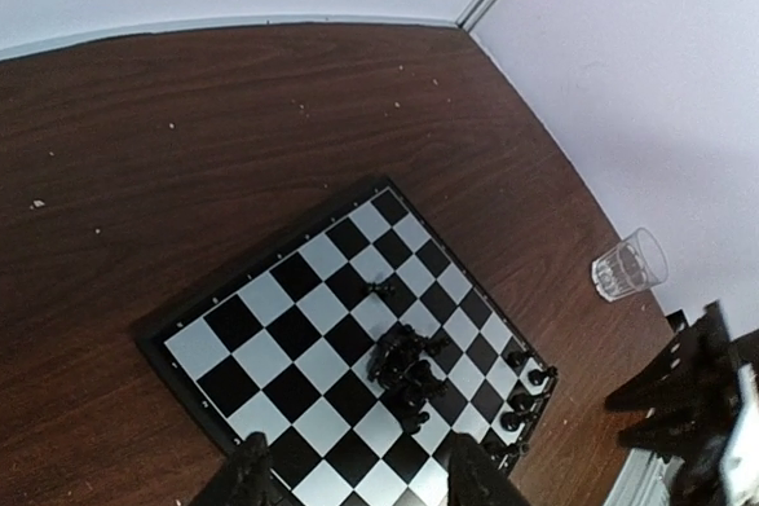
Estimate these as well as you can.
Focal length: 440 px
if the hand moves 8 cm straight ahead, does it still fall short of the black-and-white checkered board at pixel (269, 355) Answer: yes
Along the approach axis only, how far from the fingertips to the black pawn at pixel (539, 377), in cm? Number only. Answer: 23.1
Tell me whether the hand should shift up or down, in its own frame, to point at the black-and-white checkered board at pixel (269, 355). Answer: down
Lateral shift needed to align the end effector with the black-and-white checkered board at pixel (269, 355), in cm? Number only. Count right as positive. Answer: -6.4
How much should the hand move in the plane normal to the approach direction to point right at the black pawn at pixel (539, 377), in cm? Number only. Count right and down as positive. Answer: 17.6, 20.5
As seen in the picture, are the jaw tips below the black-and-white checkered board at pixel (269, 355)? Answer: yes
